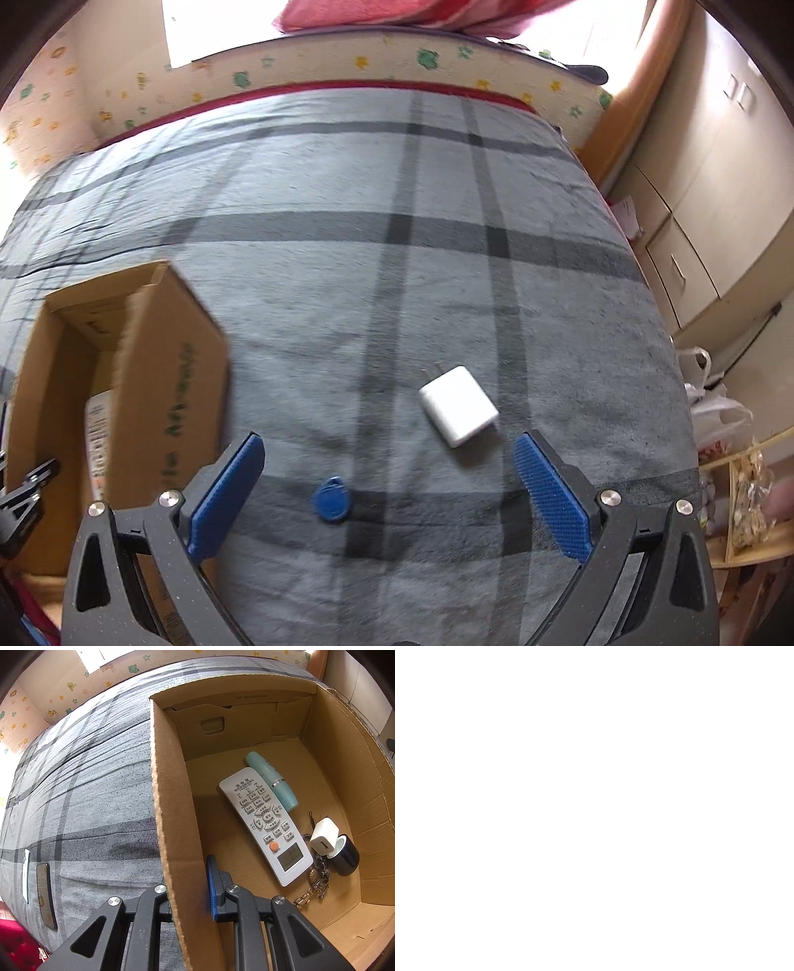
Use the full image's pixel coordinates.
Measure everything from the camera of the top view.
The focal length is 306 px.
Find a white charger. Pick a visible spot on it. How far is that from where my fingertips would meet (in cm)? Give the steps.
Where the fingertips would meet: pixel (394, 429), depth ≈ 12.9 cm
White charger: pixel (458, 406), depth ≈ 22.0 cm
Forward = object depth - fingertip depth = 22.0 - 12.9 = 9.1 cm
Right of the fingertips ≈ 4.8 cm
Down from the fingertips ≈ 0.9 cm
Total distance = sqrt(forward^2 + right^2 + down^2) = sqrt(9.1^2 + 4.8^2 + 0.9^2) = 10.3 cm
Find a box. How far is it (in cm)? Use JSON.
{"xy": [164, 378], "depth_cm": 15.0}
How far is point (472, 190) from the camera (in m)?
0.382
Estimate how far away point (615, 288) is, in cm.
30.2
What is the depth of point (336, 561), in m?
0.177
